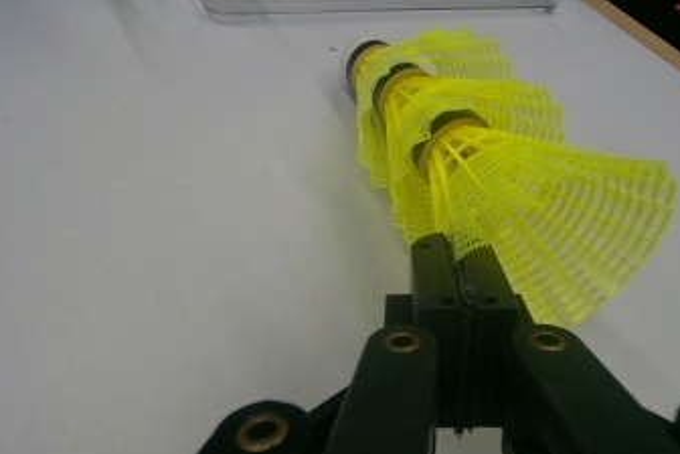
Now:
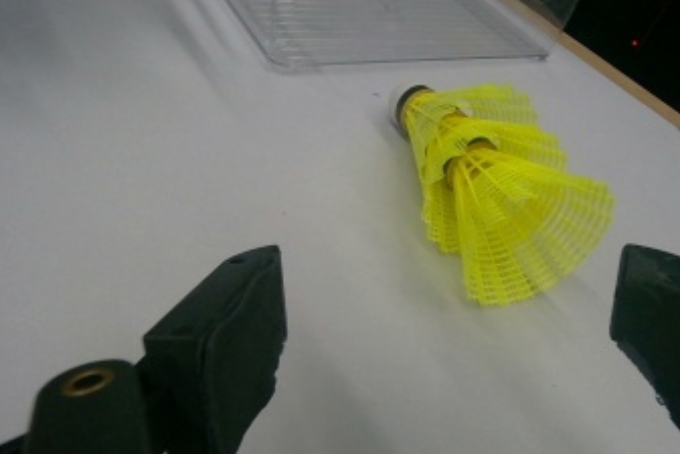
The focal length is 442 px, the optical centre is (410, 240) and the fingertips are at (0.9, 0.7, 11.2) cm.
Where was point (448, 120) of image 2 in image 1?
[404, 84]
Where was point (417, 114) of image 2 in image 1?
[366, 78]
